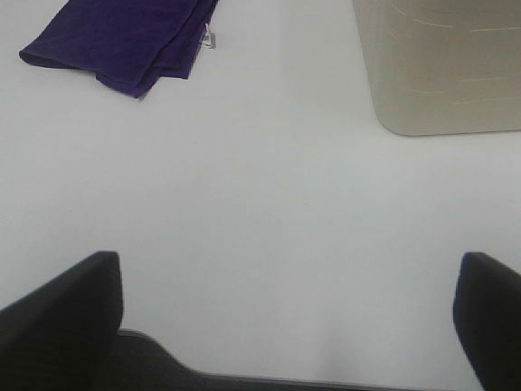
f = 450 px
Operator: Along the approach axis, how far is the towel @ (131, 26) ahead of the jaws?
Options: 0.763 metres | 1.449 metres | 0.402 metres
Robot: 0.402 metres
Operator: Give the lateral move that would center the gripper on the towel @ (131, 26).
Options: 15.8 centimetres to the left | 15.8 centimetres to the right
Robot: 15.8 centimetres to the left
